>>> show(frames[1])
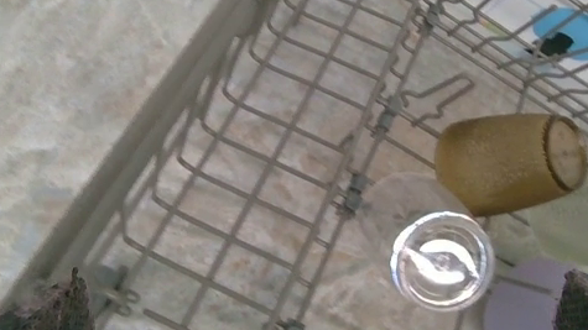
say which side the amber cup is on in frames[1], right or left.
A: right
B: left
A
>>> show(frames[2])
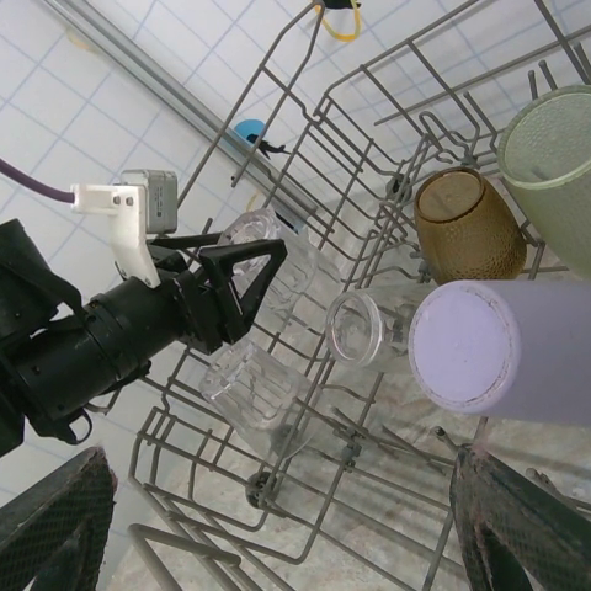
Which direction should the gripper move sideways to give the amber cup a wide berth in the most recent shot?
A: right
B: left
B
